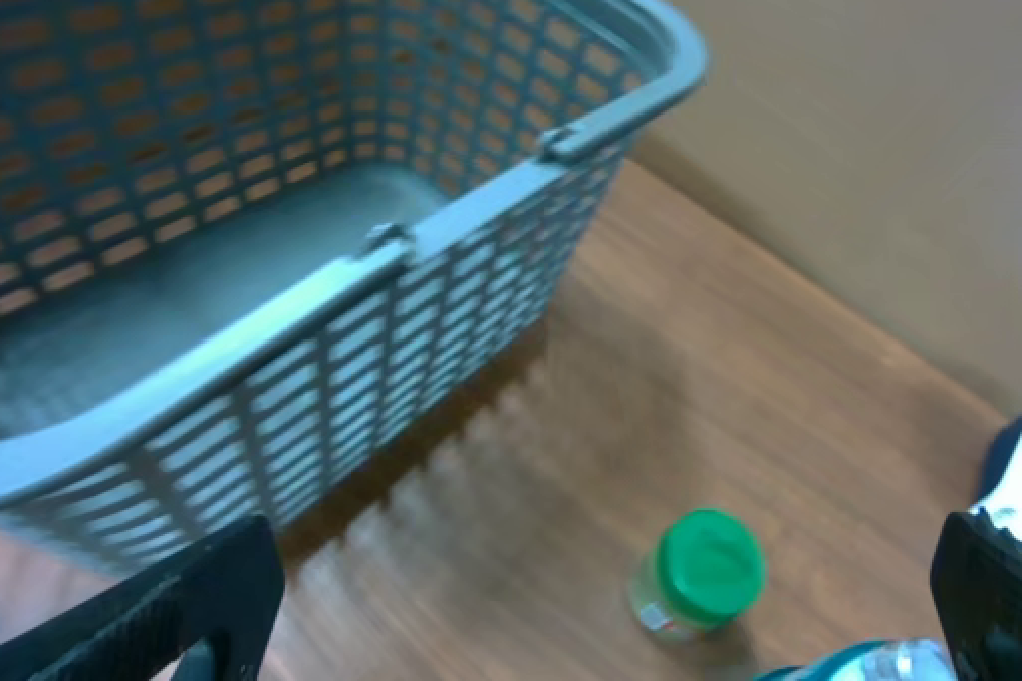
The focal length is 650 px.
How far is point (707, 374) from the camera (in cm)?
60.3
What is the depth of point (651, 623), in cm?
43.4
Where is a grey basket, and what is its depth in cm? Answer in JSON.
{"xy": [298, 141], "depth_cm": 55.2}
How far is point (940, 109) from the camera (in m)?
0.562
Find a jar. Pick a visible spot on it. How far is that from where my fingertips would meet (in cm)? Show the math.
Where the fingertips would meet: at (603, 551), depth ≈ 9.5 cm
Jar: at (695, 587), depth ≈ 39.1 cm
Ahead = object depth − fingertip depth = 39.1 − 9.5 = 29.6 cm
Right of the fingertips ≈ 5.2 cm
Down from the fingertips ≈ 12.7 cm
Total distance = √(ahead² + right² + down²) = √(29.6² + 5.2² + 12.7²) = 32.6 cm
